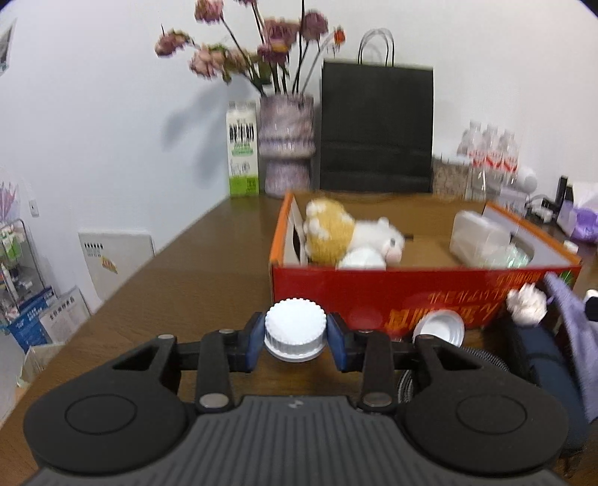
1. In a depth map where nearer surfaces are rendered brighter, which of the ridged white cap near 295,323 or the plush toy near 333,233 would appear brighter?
The ridged white cap.
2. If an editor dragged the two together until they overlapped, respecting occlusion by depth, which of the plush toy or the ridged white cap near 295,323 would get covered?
The plush toy.
